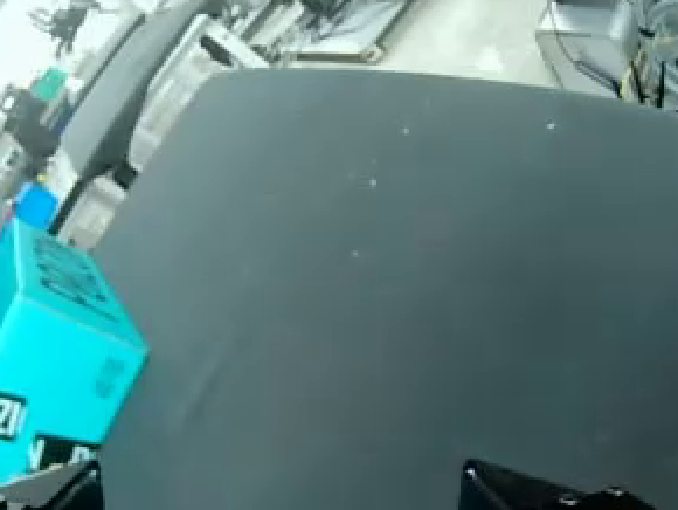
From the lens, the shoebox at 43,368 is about 416 millimetres away.
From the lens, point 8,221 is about 1678 millimetres away.
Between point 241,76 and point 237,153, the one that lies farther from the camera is point 241,76.
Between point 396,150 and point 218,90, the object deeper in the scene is point 218,90.
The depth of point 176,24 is 1364 millimetres.
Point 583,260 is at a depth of 245 millimetres.
